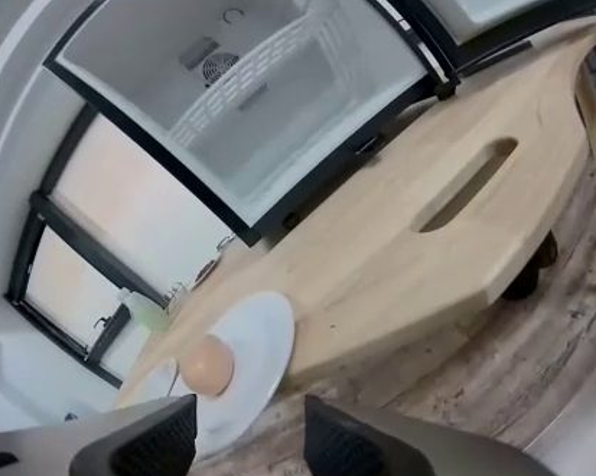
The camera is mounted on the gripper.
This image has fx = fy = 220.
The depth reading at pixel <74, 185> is 83.9 centimetres.
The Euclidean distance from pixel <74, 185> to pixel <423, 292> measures 150.8 centimetres.
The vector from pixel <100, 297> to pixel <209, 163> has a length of 125.3 centimetres.
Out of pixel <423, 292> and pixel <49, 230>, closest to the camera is pixel <423, 292>.
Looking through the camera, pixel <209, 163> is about 45.0 centimetres away.
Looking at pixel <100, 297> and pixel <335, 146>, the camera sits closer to pixel <335, 146>.
